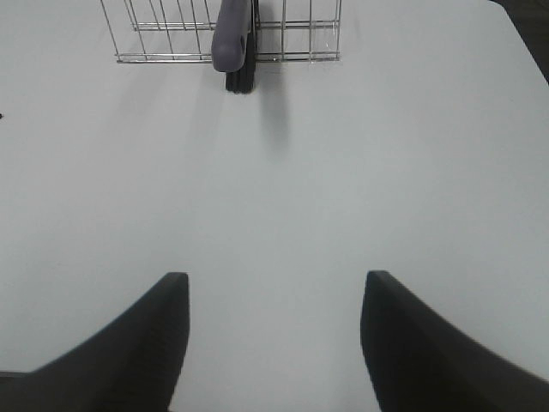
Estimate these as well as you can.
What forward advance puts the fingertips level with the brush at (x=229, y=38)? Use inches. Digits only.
10.6
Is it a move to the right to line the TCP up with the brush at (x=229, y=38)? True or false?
False.
